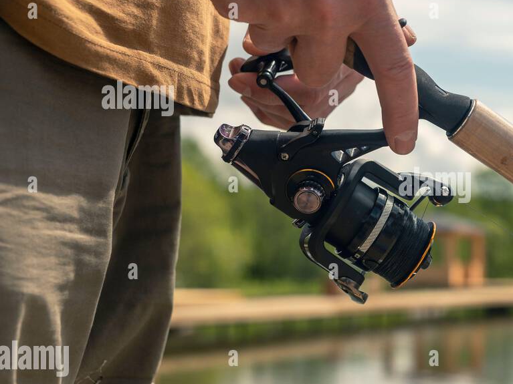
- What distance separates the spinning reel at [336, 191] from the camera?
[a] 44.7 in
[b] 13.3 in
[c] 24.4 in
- [c]
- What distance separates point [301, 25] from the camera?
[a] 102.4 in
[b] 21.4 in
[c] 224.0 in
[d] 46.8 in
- [b]
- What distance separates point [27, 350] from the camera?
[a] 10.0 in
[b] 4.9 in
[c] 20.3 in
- [c]
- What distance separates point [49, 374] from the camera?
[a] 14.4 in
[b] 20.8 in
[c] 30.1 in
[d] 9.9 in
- [b]
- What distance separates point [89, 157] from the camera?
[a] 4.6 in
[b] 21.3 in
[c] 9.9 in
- [b]
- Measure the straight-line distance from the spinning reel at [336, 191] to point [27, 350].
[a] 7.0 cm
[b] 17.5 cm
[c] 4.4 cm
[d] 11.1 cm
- [b]
